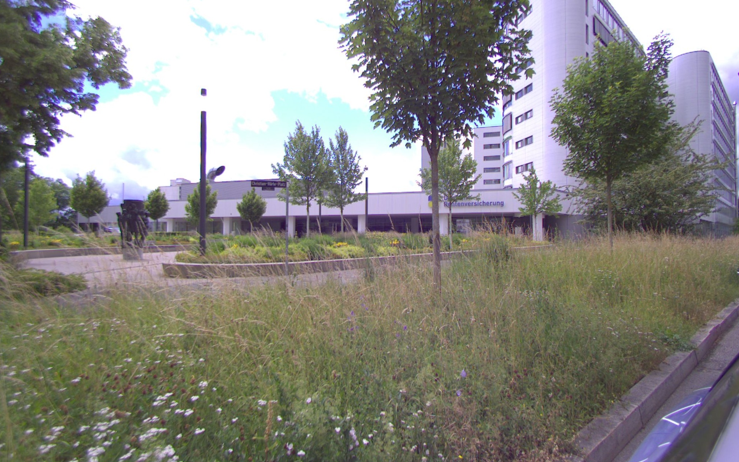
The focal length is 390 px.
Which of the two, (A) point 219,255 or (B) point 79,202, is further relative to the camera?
(B) point 79,202

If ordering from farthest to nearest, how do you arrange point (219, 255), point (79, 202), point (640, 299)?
point (79, 202)
point (219, 255)
point (640, 299)

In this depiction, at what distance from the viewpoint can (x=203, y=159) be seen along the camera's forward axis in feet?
44.1

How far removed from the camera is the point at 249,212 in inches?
1642

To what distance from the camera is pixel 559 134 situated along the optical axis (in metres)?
12.3

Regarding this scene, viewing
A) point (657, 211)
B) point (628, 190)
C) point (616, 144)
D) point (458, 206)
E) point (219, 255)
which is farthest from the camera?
point (458, 206)

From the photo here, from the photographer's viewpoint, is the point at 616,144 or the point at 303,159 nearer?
the point at 616,144

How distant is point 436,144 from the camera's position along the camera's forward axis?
231 inches

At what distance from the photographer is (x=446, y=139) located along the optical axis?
247 inches

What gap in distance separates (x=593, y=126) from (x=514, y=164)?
44020 mm

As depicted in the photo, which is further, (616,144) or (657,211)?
(657,211)

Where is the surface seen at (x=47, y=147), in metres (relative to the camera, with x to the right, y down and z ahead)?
(-9.23, -2.32, 10.93)

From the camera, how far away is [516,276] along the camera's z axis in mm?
7290

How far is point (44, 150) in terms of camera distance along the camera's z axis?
11.0 meters

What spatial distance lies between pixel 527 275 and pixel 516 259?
4.51 ft

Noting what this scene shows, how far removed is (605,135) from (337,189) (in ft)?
48.5

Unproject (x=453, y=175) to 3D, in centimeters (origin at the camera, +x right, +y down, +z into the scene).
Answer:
(448, -286, 2064)

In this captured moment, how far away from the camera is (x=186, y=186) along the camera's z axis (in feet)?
211

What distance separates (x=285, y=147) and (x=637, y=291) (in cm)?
1821

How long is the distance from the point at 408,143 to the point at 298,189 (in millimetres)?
13907

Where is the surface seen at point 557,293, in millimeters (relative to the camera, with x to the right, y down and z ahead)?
(3175, 1009, 6572)

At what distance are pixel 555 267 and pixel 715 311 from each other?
96.4 inches

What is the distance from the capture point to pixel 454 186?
2156 centimetres
